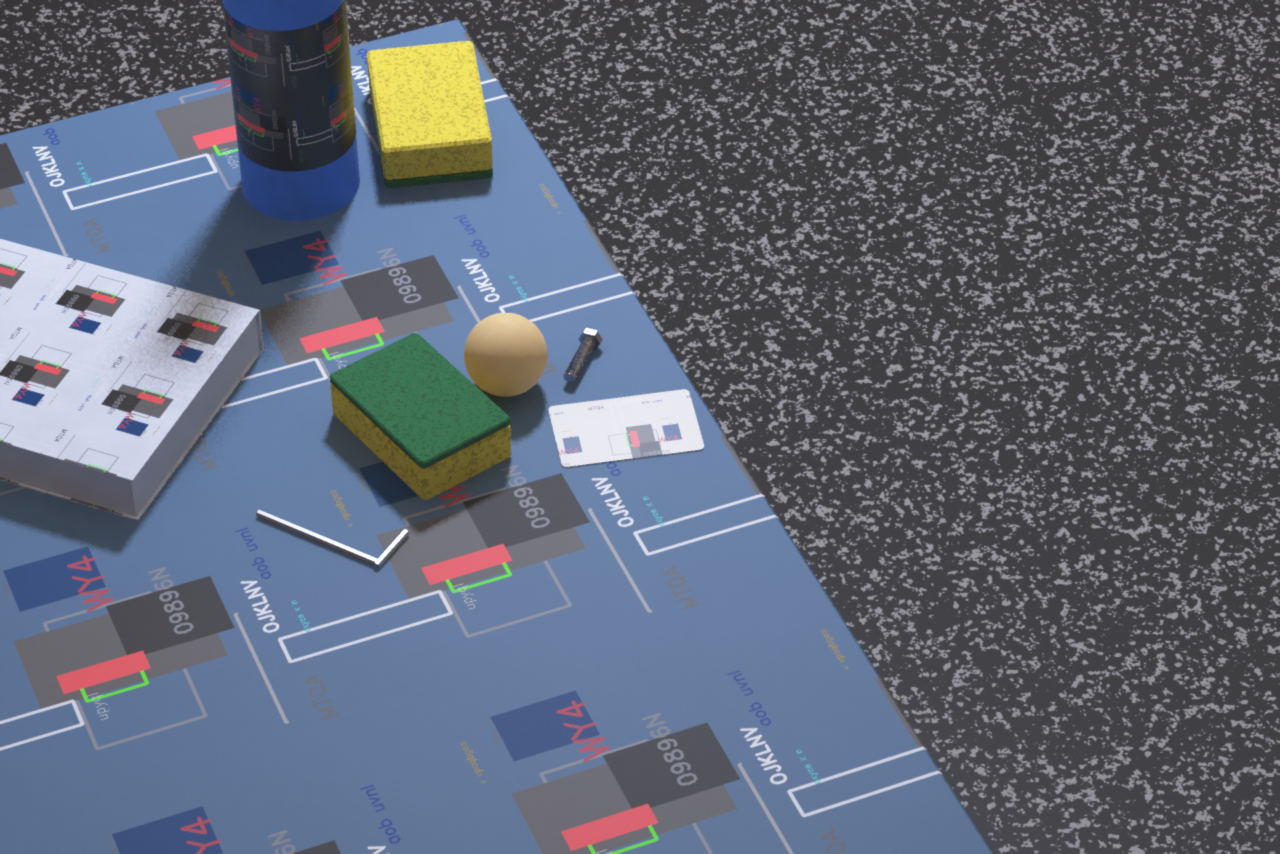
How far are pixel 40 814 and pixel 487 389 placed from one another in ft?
1.30

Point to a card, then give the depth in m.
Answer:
[625,428], 2.237 m

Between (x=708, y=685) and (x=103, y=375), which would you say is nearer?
(x=708, y=685)

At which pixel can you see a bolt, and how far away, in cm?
(582, 353), 227.4 cm

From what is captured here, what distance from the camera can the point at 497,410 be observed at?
220.3 cm

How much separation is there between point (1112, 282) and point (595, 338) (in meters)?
1.13

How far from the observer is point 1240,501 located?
3.11 m

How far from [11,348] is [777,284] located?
1183 millimetres

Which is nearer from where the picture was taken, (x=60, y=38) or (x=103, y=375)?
(x=103, y=375)

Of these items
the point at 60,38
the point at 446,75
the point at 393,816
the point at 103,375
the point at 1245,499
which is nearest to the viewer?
the point at 393,816

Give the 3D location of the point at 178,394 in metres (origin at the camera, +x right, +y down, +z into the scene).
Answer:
(-0.273, -0.019, 2.215)

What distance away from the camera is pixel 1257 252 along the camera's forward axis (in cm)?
334.2

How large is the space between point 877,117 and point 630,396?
4.208 feet

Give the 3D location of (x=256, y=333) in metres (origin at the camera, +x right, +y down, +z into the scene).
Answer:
(-0.234, -0.057, 2.281)

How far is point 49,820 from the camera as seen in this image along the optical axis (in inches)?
79.31

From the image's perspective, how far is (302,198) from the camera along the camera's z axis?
2372mm

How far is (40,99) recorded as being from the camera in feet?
11.56

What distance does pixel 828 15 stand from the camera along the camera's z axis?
3608 millimetres

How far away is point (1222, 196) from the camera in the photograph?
133.87 inches
